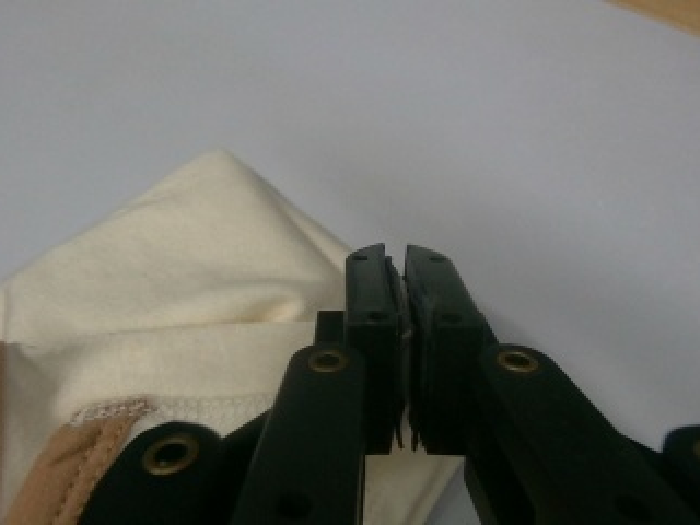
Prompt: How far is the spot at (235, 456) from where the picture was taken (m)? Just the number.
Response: 0.063

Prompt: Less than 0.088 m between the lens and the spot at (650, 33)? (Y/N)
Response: N

